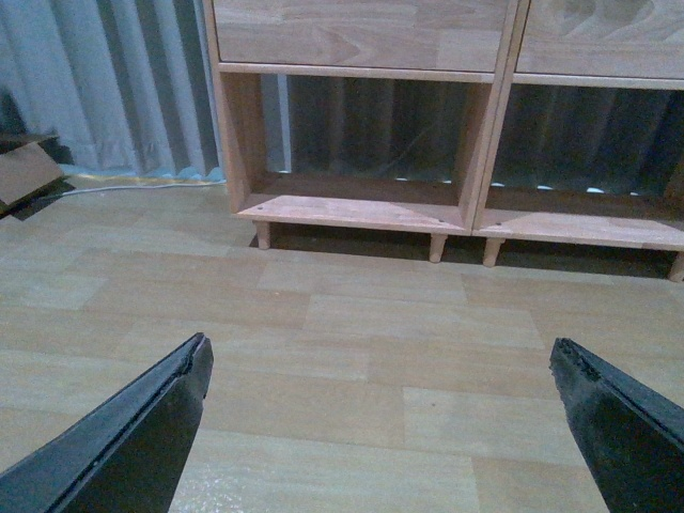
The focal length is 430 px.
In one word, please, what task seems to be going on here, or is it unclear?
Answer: Unclear
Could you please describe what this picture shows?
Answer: Two dark gripper fingers frame a view of a pale wood-look floor, with light wooden furniture on short legs and a bluish-grey pleated curtain in the background.
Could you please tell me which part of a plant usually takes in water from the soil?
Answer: The roots usually take in water from the soil.
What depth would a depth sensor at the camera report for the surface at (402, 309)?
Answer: Roughly 95.9 centimetres from the viewpoint.
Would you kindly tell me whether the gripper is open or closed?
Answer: The gripper is open.
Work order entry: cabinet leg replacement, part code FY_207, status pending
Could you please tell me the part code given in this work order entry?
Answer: FY_207
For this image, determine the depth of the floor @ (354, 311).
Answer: Estimated at 94.9 centimetres.
